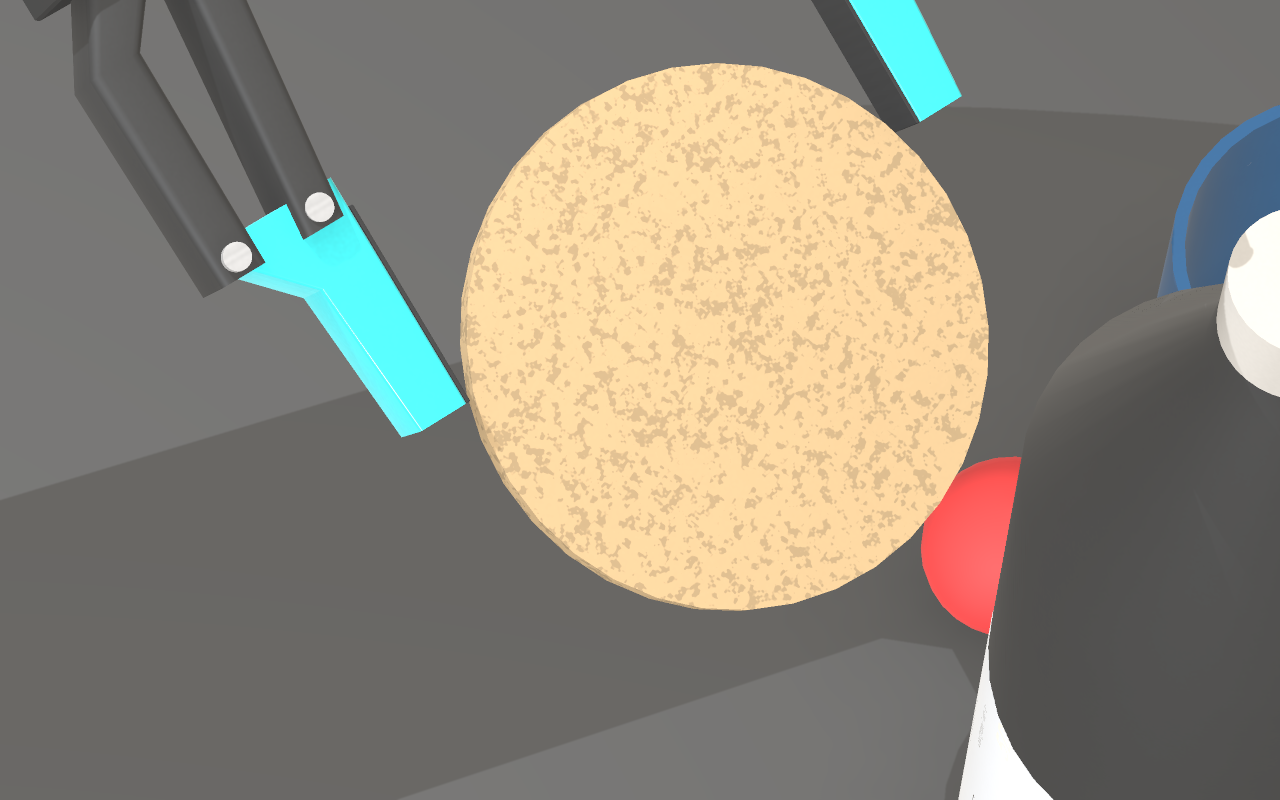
### Between the coaster at (724, 337) and the surface at (1058, 585), which is nearer the lens? Format: JSON
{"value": "coaster at (724, 337)"}

### What's the distance between the surface at (1152, 110) and the coaster at (724, 337) (inches)? Format: JSON
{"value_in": 18.3}

### In terms of depth, which comes first from the camera: the surface at (1152, 110) or the surface at (295, 230)? Format: JSON
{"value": "surface at (295, 230)"}

### distance from camera to the surface at (961, 577) (inches)? Format: JSON
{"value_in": 42.3}

### I want to know how far the surface at (961, 577) is from the surface at (295, 230). In inches, please. Format: JSON
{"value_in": 15.7}

### Range to the surface at (983, 432) (inches)? Format: JSON
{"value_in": 44.4}

### Tell me if the surface at (1237, 238) is beyond 78 inches from the camera. Format: JSON
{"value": false}

### What's the depth to the surface at (945, 606) (inches)? Format: JSON
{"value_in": 42.8}

